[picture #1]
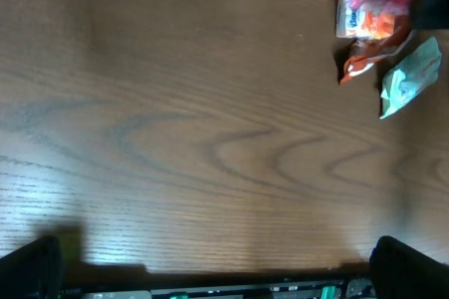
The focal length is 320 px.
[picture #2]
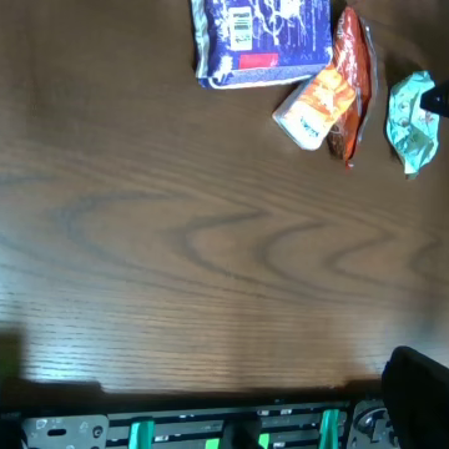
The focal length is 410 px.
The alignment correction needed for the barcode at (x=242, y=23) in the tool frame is 5 cm right and 8 cm up.
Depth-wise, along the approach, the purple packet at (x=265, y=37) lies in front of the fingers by 31 cm.
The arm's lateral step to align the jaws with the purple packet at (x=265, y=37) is 7 cm right.
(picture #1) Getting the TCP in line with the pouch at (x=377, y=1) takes 20 cm right and 5 cm up.
